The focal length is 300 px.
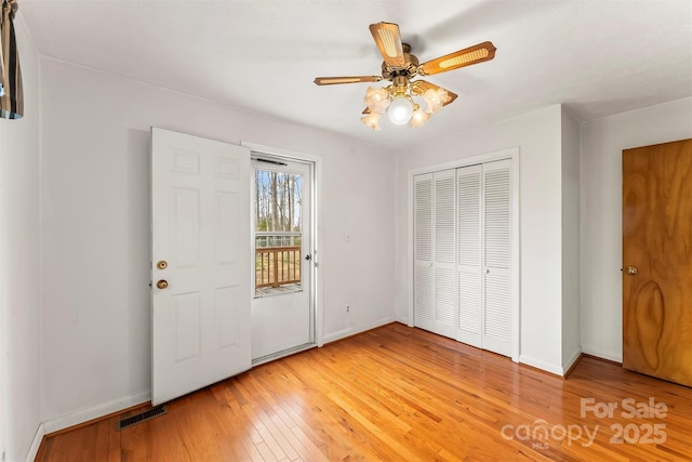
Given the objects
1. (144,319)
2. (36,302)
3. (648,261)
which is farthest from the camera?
(648,261)

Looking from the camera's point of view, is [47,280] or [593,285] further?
[593,285]

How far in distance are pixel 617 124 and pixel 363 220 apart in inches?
107

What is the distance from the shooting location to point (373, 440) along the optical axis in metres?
1.86

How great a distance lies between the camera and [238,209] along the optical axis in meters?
2.63

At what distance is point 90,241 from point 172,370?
3.61ft

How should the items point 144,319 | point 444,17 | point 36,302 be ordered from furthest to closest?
point 144,319 > point 36,302 > point 444,17

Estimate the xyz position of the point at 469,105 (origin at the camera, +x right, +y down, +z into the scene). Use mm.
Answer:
(1103, -1117, 2631)

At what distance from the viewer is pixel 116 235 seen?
6.95ft

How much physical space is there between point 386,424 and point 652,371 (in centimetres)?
250

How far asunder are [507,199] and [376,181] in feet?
5.18

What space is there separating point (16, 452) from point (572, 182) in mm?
4385

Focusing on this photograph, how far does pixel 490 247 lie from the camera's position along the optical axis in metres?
3.14

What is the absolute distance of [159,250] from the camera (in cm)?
220

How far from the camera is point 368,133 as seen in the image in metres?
3.41

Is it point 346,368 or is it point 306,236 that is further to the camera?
point 306,236

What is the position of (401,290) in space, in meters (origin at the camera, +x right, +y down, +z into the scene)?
(0.77, 0.83, 4.11)

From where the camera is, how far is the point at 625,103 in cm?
259

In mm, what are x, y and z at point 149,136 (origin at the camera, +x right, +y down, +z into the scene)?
(-1493, -716, 2246)

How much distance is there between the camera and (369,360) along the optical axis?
297 cm

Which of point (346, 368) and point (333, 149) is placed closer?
point (346, 368)

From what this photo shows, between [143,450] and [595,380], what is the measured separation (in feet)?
11.4

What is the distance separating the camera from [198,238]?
7.85 feet
